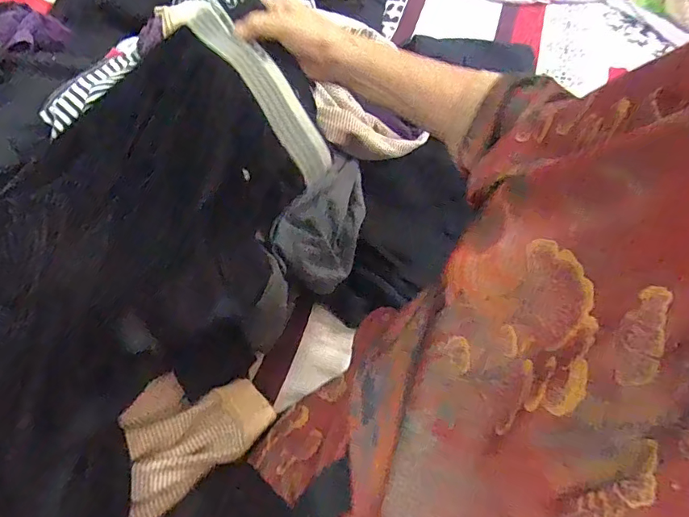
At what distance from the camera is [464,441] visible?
24.2 centimetres

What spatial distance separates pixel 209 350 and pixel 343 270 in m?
0.193

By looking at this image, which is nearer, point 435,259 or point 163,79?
point 163,79

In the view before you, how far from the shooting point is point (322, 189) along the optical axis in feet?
1.975

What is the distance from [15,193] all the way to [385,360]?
0.312 metres

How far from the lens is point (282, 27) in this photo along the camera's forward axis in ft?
1.469

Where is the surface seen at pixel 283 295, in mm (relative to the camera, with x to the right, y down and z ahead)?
(-71, 41, 548)

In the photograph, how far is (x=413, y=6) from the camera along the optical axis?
3.334ft

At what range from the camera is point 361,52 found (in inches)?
18.04

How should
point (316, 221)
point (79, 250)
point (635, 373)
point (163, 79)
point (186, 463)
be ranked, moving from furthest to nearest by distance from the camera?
point (316, 221), point (186, 463), point (163, 79), point (79, 250), point (635, 373)

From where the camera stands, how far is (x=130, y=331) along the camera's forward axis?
0.414m

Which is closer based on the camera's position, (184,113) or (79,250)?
(79,250)

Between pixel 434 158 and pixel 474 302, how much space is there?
46.6 centimetres

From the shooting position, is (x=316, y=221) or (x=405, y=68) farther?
(x=316, y=221)

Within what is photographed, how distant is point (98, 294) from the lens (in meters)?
0.399

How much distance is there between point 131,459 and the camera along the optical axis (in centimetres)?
47.8

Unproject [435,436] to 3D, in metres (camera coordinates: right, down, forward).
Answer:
(0.045, 0.089, 0.248)

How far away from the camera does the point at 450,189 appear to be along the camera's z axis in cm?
68.6

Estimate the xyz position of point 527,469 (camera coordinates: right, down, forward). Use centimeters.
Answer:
(7.7, 8.9, 21.1)

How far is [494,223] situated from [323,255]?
34.3cm

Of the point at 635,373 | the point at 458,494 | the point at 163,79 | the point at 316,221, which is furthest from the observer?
the point at 316,221

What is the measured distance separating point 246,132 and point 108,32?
0.543 meters

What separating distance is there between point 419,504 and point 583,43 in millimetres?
966
